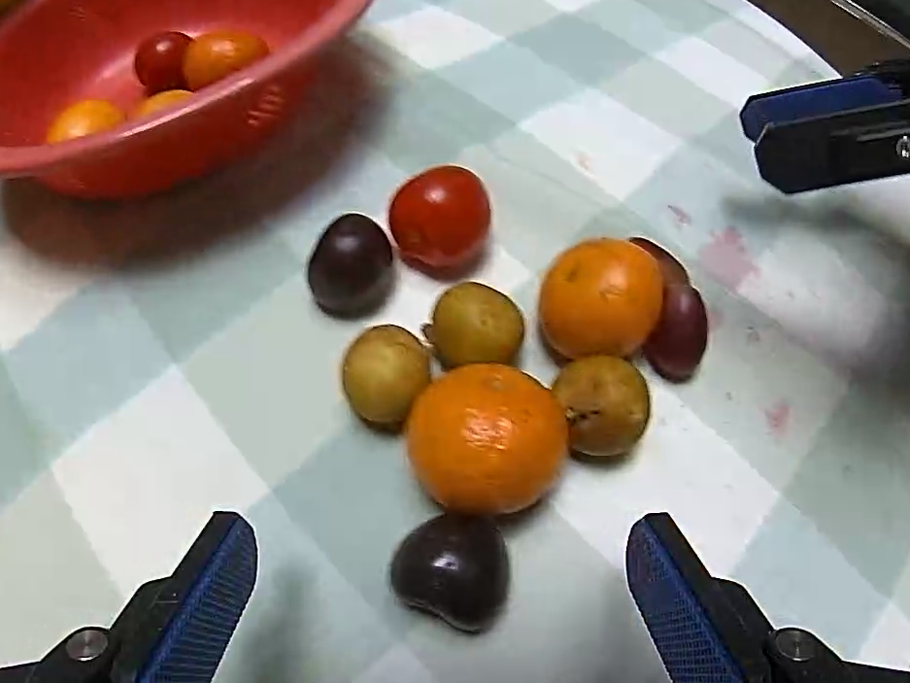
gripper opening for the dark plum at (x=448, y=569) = 0.027 m.
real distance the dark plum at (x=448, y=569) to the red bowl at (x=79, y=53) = 0.297 m.
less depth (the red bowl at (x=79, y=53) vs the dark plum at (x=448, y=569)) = The dark plum.
